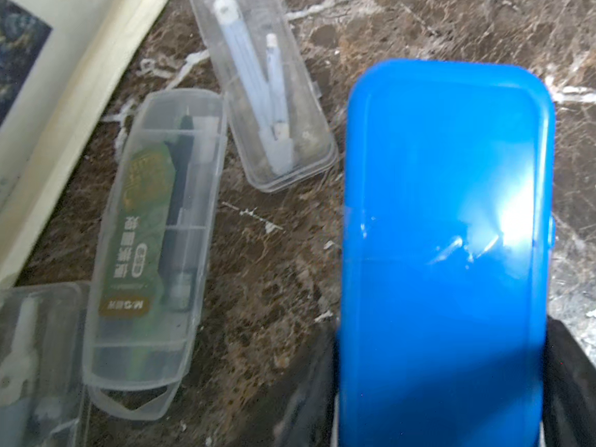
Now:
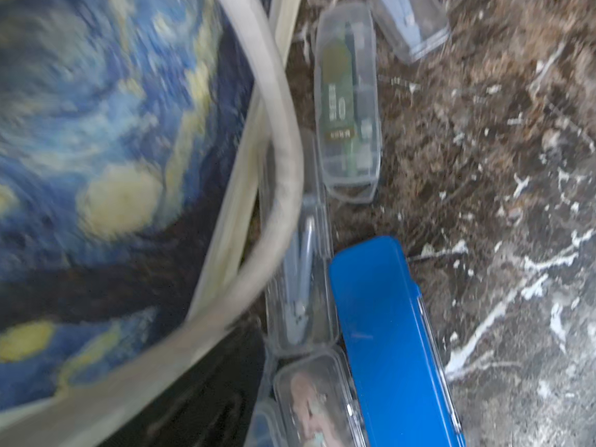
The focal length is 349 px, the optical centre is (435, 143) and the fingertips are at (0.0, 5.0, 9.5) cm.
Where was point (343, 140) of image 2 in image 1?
[130, 313]
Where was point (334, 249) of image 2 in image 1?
out of view
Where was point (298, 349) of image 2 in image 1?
out of view
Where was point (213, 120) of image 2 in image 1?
out of view
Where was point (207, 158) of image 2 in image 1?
out of view
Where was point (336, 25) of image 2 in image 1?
[167, 119]
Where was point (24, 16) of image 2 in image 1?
out of view
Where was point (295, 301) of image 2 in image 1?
out of view
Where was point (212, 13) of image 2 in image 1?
out of view
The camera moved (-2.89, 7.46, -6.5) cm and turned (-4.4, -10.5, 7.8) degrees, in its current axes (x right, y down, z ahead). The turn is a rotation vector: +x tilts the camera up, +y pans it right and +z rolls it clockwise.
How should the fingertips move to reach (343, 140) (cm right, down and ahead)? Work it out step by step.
In image 1: (130, 313)
Lens distortion: small
Corrected for the turn = (130, 313) rotated by (4.4, 10.5, -7.8) degrees = (255, 293)
Disparity in y = 293 - 140 = 153 px
Pixels from centre = 293 - 143 = 150 px
Depth = (focal length × move down - pixels from centre × move ahead) / disparity = (349 × 7.46 - 150 × (-6.5)) / 153 = (2603.54 - (-975)) / 153 = 3578.54 / 153 = 23.4 cm
Right of the camera = (x - centre x) × depth / focal length = (343 - 435) × 23.4 / 349 = -6.2 cm
Down from the camera = (y - centre y) × depth / focal length = (140 - 143) × 23.4 / 349 = -0.2 cm
From the fingertips = (right, down, depth) - fingertips = (-6.2, -0.2, 23.4) - (0.0, 5.0, 9.5) = (-6.2, -5.2, 13.9) cm
Is that point where the fingertips would close? no
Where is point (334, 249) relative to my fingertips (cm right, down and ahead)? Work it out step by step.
In image 1: out of view, so can't triangulate
Depth ≈ 24.8 cm
Right of the camera ≈ -7.2 cm
Down from the camera ≈ 7.1 cm
From the fingertips = (right, down, depth) - fingertips = (-7.2, 7.1, 24.8) - (0.0, 5.0, 9.5) = (-7.2, 2.1, 15.3) cm
Is that point where the fingertips would close? no
